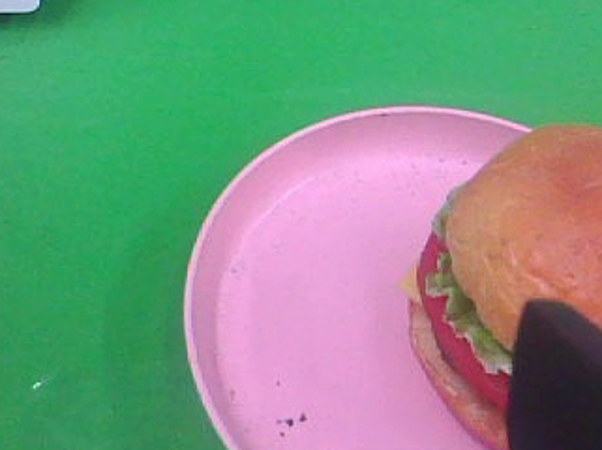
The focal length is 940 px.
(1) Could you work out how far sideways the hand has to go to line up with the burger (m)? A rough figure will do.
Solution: right 0.12
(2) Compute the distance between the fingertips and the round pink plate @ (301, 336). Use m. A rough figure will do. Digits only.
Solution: 0.28
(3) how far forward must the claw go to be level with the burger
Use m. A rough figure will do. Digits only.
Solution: 0.17
